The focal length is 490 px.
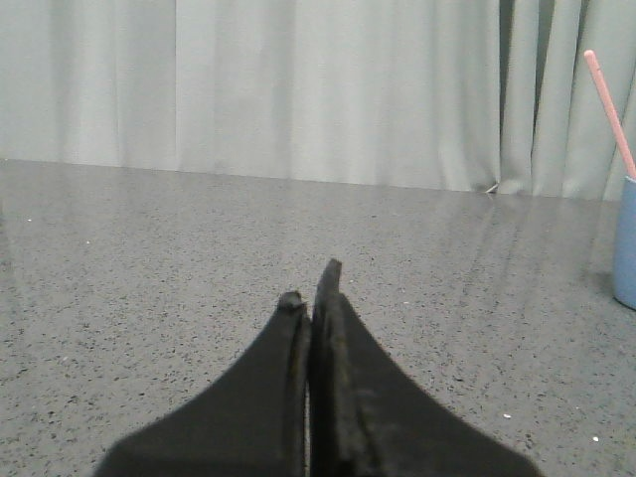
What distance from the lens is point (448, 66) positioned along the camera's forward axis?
74.3 centimetres

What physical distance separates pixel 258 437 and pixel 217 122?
29.14 inches

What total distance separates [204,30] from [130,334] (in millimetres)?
534

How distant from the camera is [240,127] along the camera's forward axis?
768 mm

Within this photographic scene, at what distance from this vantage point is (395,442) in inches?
2.41

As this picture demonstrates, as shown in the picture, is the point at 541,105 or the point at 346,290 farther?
the point at 541,105

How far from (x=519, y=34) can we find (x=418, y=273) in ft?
1.536

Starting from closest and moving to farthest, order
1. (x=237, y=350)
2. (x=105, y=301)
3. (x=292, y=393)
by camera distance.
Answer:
(x=292, y=393) < (x=237, y=350) < (x=105, y=301)

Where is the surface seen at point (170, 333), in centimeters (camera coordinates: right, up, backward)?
(-9.7, -7.7, -32.1)

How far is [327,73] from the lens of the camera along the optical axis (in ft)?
2.452

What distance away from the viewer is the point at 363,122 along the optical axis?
0.772 meters

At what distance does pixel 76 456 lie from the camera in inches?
8.57

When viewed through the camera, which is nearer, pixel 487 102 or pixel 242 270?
pixel 242 270

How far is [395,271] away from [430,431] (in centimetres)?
39.0

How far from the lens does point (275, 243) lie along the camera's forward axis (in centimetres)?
50.1

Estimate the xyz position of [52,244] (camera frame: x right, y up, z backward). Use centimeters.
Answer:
(-24.7, -2.6, -45.6)

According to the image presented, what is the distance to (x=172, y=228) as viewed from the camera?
0.526m

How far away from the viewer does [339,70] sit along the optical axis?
29.35 inches

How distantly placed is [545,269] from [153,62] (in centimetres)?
60.5

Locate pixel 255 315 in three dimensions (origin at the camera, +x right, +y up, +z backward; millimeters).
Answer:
(-46, -72, -353)

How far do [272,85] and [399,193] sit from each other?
257 millimetres

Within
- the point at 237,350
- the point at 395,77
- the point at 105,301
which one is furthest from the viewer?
the point at 395,77
